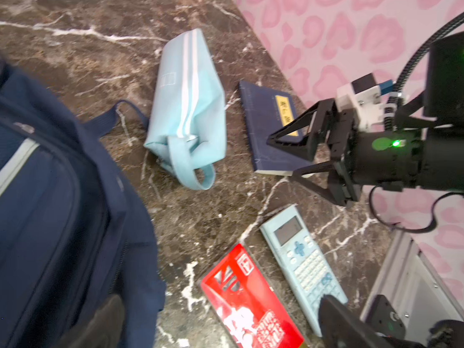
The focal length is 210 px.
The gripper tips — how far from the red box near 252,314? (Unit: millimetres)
about 200 mm
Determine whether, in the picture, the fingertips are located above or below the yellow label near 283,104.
below
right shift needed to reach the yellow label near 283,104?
yep
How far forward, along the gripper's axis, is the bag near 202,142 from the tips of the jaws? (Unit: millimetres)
about 204 mm
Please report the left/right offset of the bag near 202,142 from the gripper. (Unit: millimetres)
left by 18 mm
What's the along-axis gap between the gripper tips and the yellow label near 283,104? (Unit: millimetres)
about 409 mm
